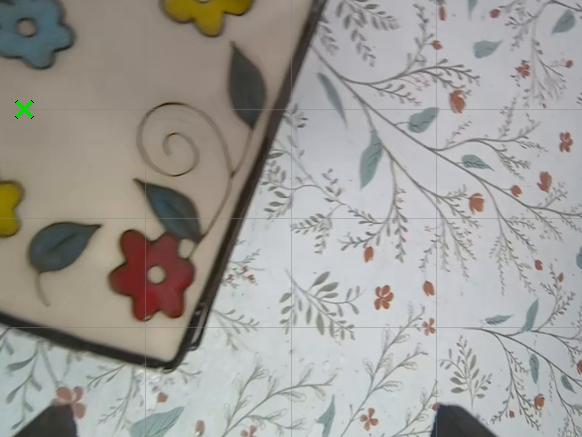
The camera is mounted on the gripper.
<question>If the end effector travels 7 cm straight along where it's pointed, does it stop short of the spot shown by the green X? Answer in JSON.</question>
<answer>{"estimate": true}</answer>
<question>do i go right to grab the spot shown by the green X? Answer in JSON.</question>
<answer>{"estimate": false}</answer>
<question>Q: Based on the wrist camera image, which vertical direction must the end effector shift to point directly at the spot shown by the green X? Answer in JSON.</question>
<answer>{"estimate": "up"}</answer>
